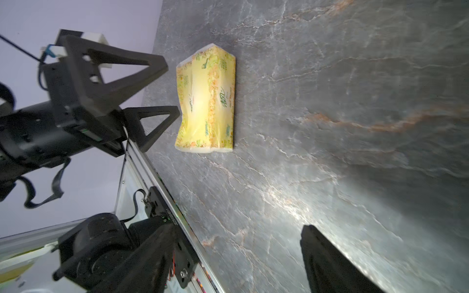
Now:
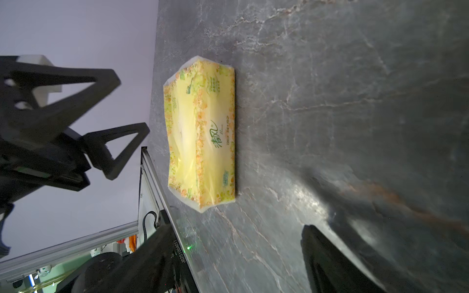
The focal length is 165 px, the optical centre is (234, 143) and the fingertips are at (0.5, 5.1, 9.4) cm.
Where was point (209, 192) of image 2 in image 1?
[217, 137]
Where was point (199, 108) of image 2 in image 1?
[214, 77]
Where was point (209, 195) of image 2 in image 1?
[217, 139]
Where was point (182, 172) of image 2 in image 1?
[190, 132]
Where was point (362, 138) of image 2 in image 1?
[312, 91]
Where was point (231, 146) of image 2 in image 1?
[232, 109]
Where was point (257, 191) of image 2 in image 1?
[249, 138]
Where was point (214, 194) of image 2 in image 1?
[220, 139]
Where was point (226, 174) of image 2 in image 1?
[228, 128]
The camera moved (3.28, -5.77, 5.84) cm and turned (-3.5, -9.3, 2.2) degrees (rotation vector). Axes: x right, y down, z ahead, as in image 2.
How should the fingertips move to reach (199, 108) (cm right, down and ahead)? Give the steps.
Same point in image 1: (214, 77)
Lens distortion: small, but non-square pixels can throw off triangulation
Depth ≈ 13.5 cm
Right of the camera ≈ -2.8 cm
Down from the camera ≈ -2.7 cm
Offset = (right, down, depth) - fingertips = (-2.8, -2.7, 13.5) - (0.5, 5.1, 9.4) = (-3.3, -7.8, 4.1) cm
Is that point where the fingertips would close? no
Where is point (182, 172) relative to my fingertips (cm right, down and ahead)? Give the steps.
Same point in image 1: (190, 132)
Lens distortion: small, but non-square pixels can throw off triangulation
Depth ≈ 16.6 cm
Right of the camera ≈ -5.3 cm
Down from the camera ≈ 2.7 cm
Offset = (right, down, depth) - fingertips = (-5.3, 2.7, 16.6) - (0.5, 5.1, 9.4) = (-5.8, -2.4, 7.2) cm
Is that point where the fingertips would close? no
